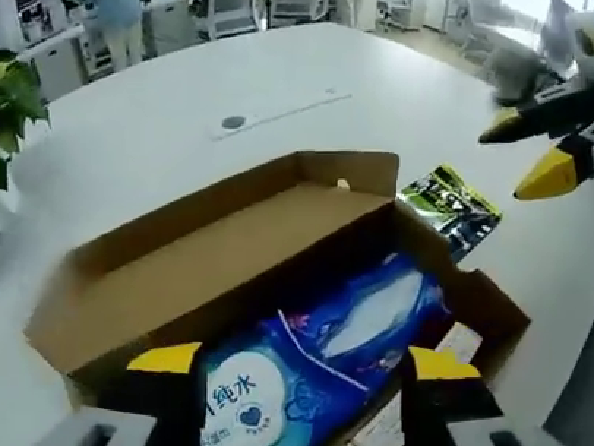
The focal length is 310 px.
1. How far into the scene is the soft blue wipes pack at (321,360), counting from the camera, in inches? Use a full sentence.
The soft blue wipes pack at (321,360) appears at a camera distance of 7.9 inches.
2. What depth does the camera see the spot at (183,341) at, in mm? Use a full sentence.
The spot at (183,341) lies at roughly 195 millimeters from the camera.
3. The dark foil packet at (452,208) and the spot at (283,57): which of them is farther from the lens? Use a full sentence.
Of the pair the dark foil packet at (452,208) and the spot at (283,57), the one farther out is the spot at (283,57).
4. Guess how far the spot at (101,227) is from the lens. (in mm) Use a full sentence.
In this image, the depth of the spot at (101,227) is roughly 350 millimeters.
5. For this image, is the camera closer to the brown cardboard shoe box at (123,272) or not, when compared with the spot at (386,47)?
Yes.
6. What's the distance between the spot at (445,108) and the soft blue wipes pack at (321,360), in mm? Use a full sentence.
A straight line from the spot at (445,108) to the soft blue wipes pack at (321,360) would be 560 millimeters long.
